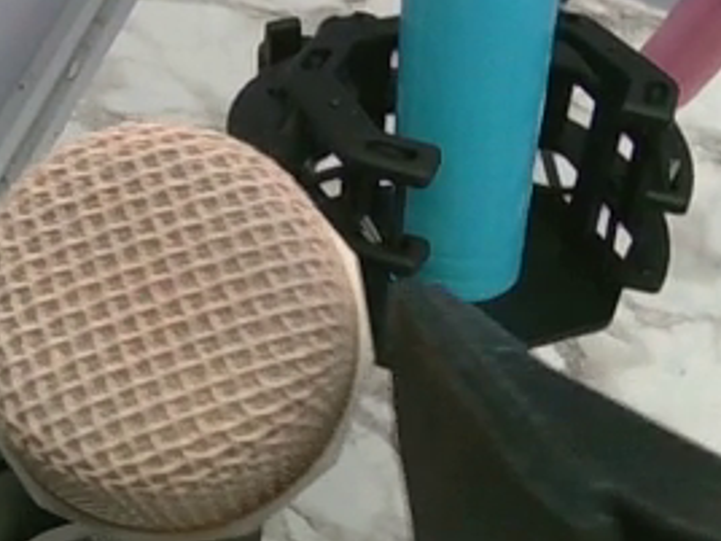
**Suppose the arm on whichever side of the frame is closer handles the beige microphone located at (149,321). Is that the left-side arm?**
yes

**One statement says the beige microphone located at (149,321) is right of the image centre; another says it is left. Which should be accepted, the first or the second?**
the second

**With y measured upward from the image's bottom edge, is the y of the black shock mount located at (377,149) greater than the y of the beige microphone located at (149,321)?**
yes

